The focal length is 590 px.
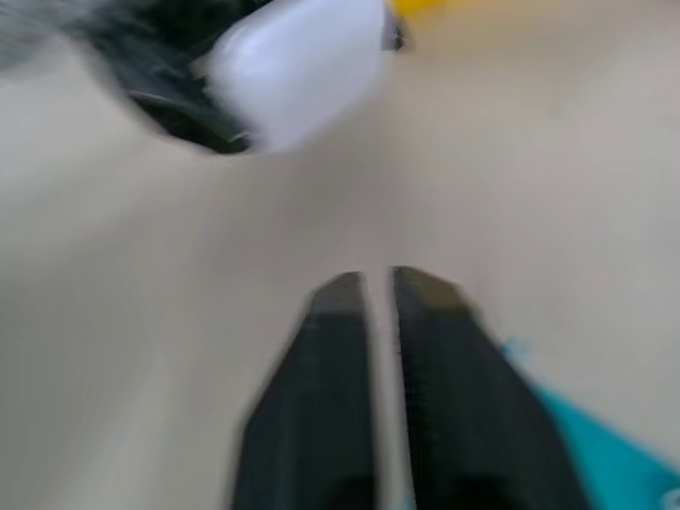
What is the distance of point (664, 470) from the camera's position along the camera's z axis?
207 mm

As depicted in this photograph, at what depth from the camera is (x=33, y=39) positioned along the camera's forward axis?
0.251 meters

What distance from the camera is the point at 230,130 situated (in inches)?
6.23

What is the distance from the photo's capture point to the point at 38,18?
245 mm

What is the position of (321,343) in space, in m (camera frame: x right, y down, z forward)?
(-0.002, 0.011, 0.074)

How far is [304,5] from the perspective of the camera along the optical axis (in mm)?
147

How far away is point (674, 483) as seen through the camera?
0.669 feet

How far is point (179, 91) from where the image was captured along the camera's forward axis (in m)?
0.164

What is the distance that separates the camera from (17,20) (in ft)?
0.788

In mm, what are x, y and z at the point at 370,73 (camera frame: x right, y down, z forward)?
(8, -51, 164)

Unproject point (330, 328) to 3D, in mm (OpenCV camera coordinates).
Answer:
(-1, 9, 76)

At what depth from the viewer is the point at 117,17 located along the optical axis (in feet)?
0.630
